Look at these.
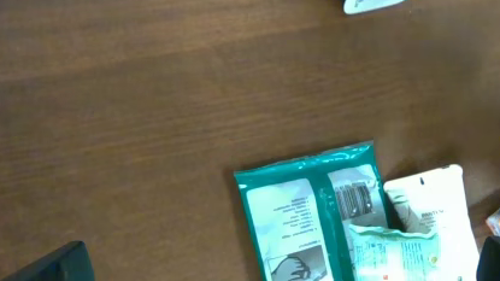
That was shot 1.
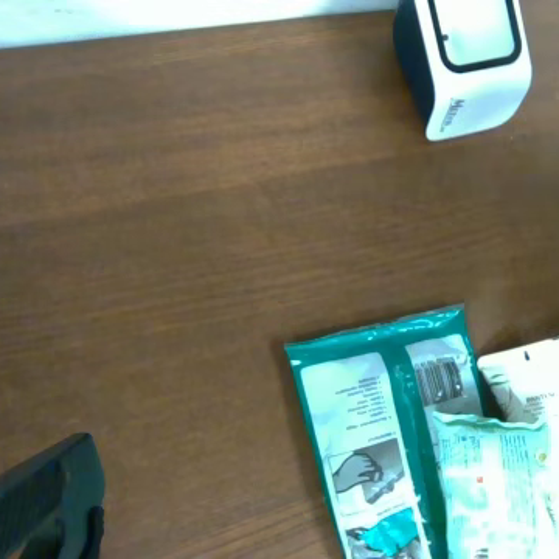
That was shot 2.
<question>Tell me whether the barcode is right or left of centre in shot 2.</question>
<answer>Right.</answer>
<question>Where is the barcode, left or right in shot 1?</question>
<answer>Right.</answer>
